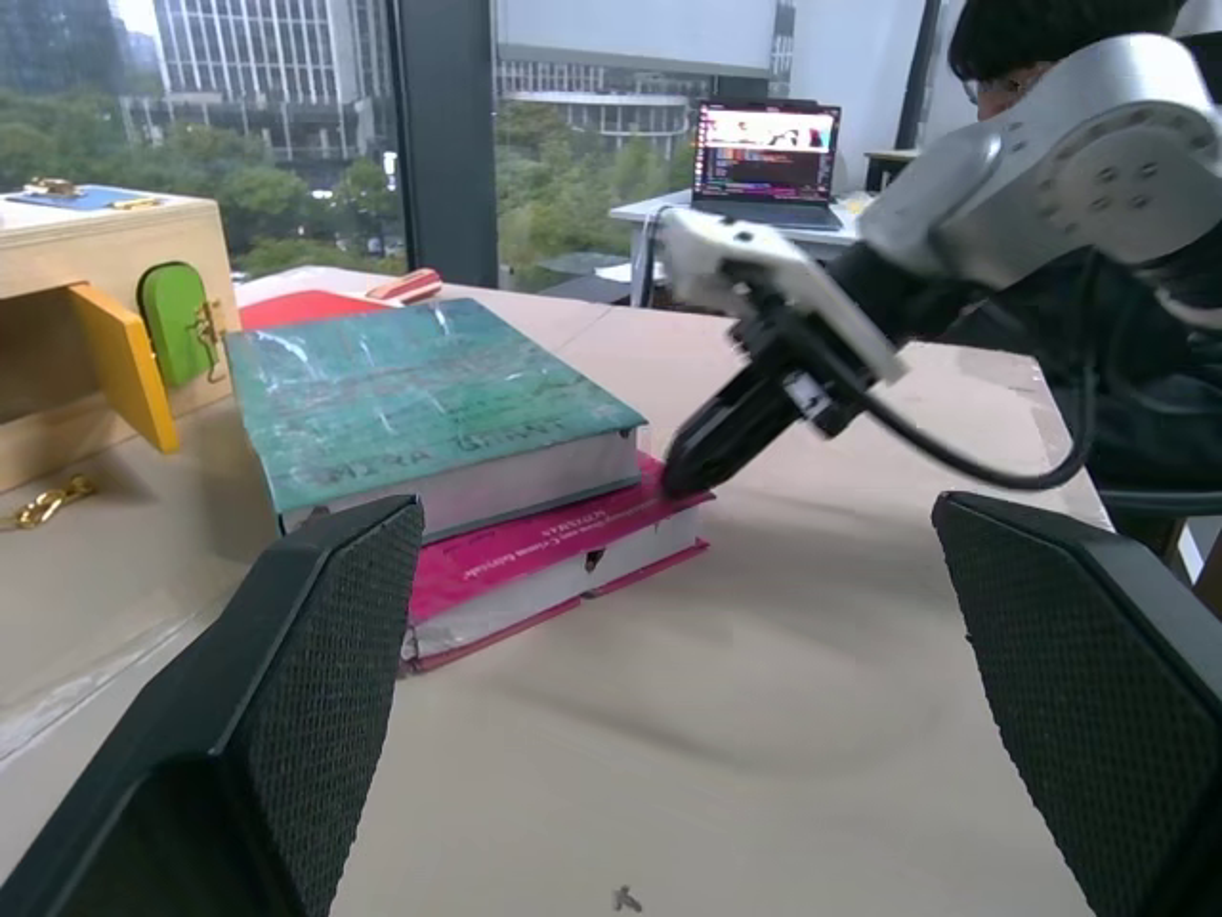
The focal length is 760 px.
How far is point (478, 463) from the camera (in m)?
0.318
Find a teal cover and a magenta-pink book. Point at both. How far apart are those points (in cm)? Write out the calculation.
Teal cover: at (358, 405), depth ≈ 37.5 cm
Magenta-pink book: at (461, 568), depth ≈ 29.6 cm
Gap across the image ≈ 9.7 cm
Depth gap = 37.5 − 29.6 = 7.9 cm
Straight-line distance = √(gap across the image² + depth gap²) = √(9.7² + 7.9²) = 12.5 cm
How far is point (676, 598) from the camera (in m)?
0.328
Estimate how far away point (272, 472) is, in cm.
30.6
